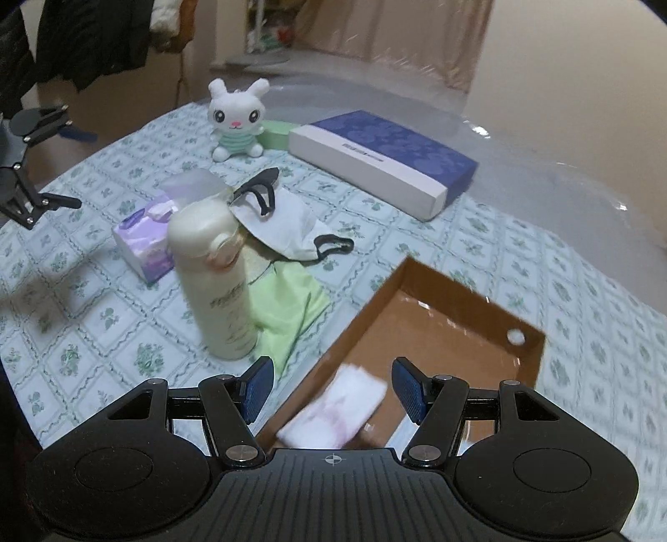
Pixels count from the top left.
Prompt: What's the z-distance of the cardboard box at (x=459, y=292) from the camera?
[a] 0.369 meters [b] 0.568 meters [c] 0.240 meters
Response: [a] 0.369 meters

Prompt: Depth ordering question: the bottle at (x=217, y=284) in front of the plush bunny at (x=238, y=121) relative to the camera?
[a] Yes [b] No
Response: [a] Yes

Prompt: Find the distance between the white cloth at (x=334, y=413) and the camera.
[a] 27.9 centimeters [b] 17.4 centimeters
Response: [a] 27.9 centimeters

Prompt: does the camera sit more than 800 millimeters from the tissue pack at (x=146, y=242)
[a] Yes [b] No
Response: [b] No

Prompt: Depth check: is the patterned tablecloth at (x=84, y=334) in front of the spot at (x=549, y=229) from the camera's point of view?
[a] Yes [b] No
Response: [a] Yes

